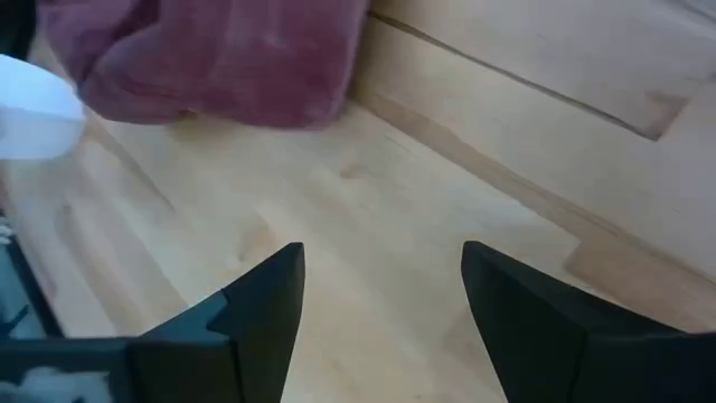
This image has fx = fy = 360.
Distance, the spot at pixel x=46, y=290 to the cap at x=224, y=56, in centimeters? 36.5 cm.
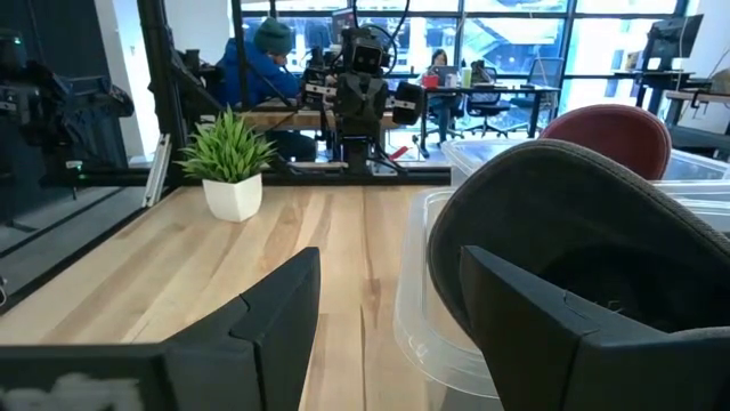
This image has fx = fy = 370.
Distance, the dark grey hat at x=570, y=217 to the spot at pixel x=225, y=160, in centimeters? 49.5 cm.
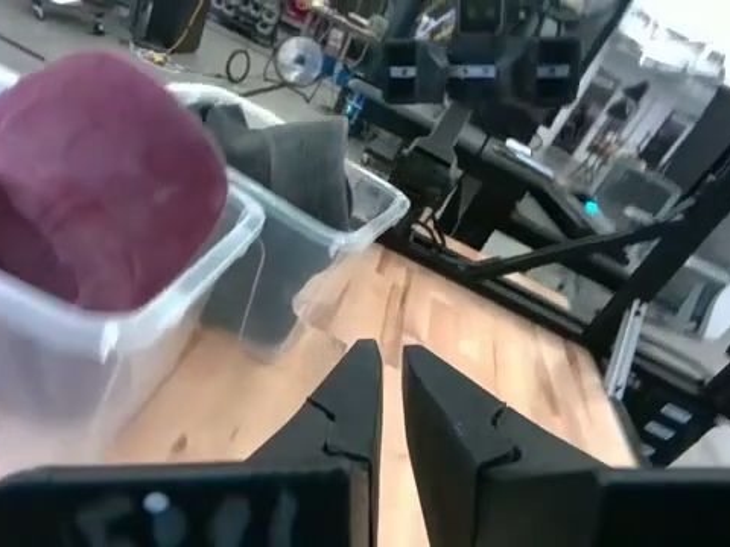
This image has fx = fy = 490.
Distance, the spot at pixel x=564, y=91 to the maroon hat at x=90, y=167, in centimeters? 41.4 cm.
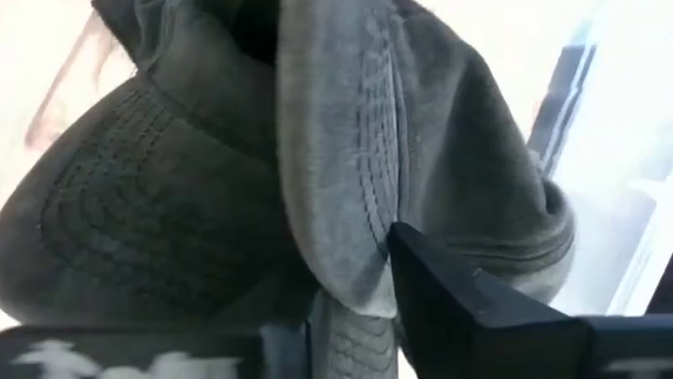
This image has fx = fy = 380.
Distance, the spot at pixel x=416, y=36 to the grey hat at x=347, y=223, in centimeters? 7.1 cm.
